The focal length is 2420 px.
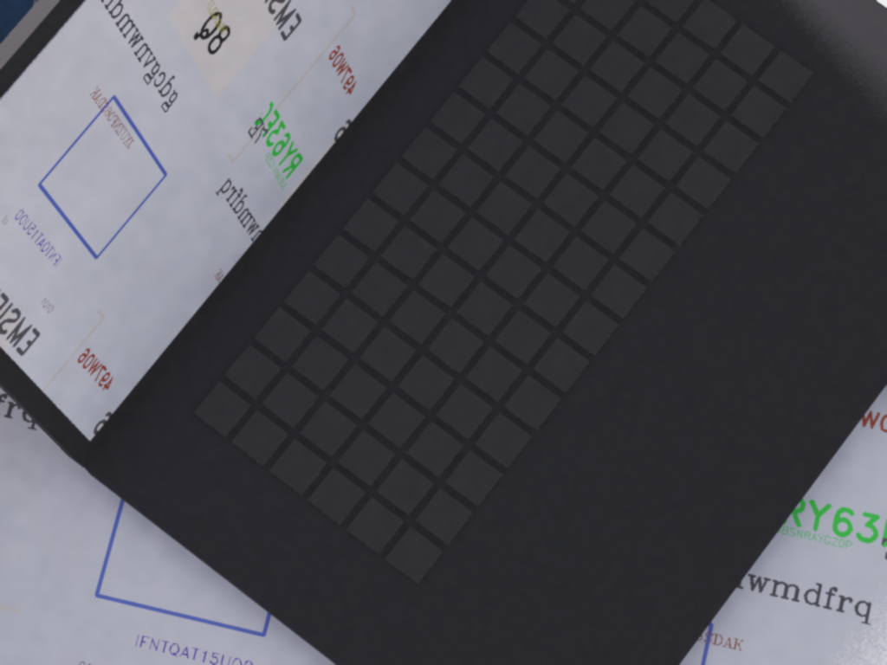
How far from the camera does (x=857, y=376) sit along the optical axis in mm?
951

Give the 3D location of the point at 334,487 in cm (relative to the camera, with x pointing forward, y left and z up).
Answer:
(93.9, 4.2, -6.0)

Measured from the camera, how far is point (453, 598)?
92.9 cm

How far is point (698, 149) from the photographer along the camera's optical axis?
974 mm

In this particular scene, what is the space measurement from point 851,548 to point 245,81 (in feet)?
0.978

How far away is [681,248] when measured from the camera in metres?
0.964

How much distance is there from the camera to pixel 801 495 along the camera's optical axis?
3.083ft

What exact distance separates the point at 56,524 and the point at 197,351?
3.44 inches

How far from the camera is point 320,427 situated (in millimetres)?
945

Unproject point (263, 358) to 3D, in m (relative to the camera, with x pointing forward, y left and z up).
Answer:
(0.952, 0.071, -0.010)

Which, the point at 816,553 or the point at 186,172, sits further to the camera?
the point at 816,553

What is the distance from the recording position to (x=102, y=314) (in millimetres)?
893

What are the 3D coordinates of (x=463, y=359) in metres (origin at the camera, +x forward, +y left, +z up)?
(0.952, -0.008, -0.011)

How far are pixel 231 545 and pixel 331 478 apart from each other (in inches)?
1.82

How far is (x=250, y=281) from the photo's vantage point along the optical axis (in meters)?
0.961

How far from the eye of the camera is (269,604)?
3.047 feet

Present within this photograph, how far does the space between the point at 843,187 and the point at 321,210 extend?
0.210m

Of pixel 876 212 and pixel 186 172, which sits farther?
pixel 876 212

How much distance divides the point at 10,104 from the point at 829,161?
1.162 ft

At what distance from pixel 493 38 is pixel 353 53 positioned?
73 millimetres
